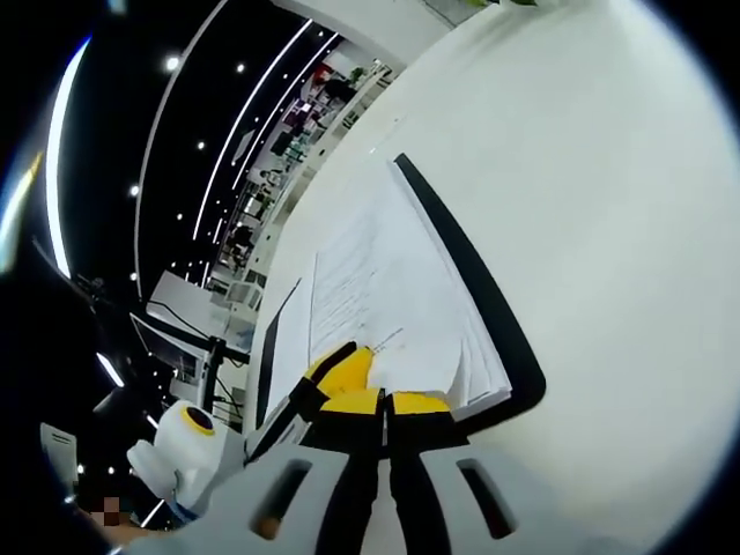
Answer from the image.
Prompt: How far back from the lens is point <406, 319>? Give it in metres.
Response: Roughly 0.154 m from the viewpoint.

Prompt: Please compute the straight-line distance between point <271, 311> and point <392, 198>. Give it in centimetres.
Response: Estimated: 47.2 cm.

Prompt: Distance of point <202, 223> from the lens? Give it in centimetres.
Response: The depth is 472.2 cm.

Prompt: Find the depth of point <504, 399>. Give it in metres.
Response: 0.093 m, roughly.

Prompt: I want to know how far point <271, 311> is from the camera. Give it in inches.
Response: Its depth is about 23.0 in.

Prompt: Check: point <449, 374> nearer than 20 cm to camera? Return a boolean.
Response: true

